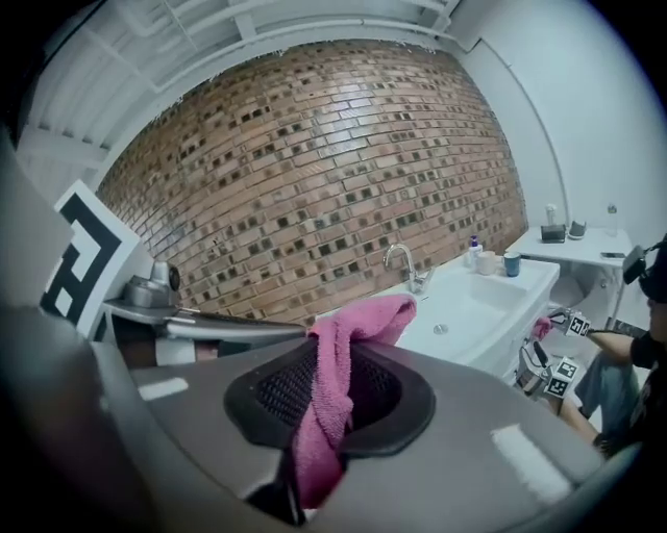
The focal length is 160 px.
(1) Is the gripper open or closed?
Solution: Closed on an item
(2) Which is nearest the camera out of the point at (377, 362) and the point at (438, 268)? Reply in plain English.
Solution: The point at (377, 362) is closer.
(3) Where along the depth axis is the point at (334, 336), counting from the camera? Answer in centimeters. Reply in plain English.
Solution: Maybe 9.3 cm.
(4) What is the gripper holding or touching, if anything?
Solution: The gripper is holding a pink cloth.
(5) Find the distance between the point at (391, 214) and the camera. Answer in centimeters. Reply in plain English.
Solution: Estimated at 69.9 cm.
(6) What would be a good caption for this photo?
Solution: A gripper holds a pink cloth near a white sink in front of a brick wall.
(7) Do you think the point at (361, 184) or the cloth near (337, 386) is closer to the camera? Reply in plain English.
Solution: The cloth near (337, 386) is nearer the lens.
